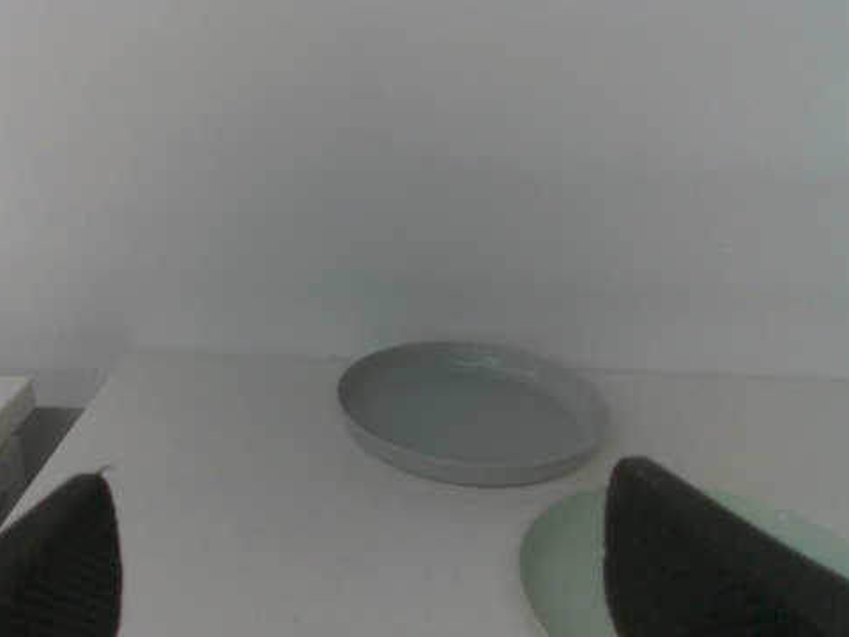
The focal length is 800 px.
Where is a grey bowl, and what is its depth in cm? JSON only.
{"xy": [471, 413], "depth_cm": 58.4}
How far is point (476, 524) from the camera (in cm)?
46.0
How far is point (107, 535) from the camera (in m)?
0.113
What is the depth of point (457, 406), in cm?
59.2
